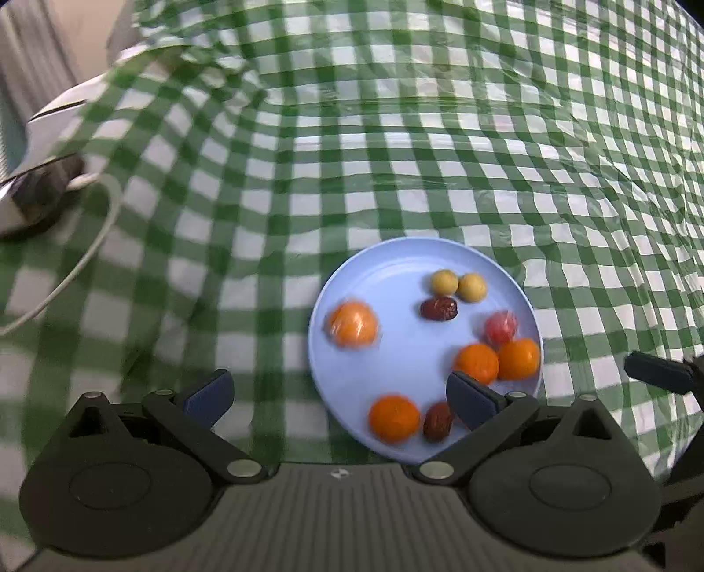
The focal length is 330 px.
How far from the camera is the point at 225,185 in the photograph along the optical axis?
324mm

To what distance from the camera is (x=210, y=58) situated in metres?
0.301

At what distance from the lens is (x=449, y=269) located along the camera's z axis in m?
0.295

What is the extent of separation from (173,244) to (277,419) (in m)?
0.167

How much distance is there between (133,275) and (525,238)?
38.0cm

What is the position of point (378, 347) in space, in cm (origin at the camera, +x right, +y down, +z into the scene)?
(2.9, 4.4, 26.3)

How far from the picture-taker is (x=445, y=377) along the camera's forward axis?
0.250m

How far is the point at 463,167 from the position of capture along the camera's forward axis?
1.245ft

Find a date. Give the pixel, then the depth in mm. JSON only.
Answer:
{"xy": [437, 422], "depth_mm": 218}

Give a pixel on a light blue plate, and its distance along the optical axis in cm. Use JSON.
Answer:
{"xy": [408, 347], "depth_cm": 26.3}

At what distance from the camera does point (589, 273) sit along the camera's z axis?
297 millimetres

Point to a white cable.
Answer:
(116, 200)

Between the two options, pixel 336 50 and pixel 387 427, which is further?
pixel 336 50

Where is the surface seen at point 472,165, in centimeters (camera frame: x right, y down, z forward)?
(17.1, -16.8, 38.2)

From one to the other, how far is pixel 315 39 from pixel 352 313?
40.7cm

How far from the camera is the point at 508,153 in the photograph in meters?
0.394

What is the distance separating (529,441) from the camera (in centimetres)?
7.7

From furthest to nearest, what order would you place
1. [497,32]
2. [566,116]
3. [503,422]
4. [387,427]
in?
[566,116]
[497,32]
[387,427]
[503,422]

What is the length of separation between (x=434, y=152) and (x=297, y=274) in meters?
0.253

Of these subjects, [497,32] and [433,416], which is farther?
[497,32]
